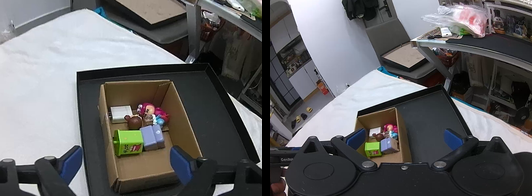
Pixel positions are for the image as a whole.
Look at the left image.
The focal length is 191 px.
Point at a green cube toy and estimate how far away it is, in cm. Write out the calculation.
Pixel: (129, 142)
Endpoints: (126, 130), (129, 154)
Apparent size = √((129 - 126)² + (154 - 130)²) = 24 px
Real size ≈ 4.7 cm
Distance = focal length · real size / apparent size = 191 · 4.7 / 24 = 37.4 cm
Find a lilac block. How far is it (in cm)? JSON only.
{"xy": [152, 138], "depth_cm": 36.6}
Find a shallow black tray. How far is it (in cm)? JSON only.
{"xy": [221, 107], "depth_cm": 49.1}
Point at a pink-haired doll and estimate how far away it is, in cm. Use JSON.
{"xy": [149, 109], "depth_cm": 41.2}
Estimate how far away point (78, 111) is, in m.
0.405
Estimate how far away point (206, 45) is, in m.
0.947
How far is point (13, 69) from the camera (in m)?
0.513
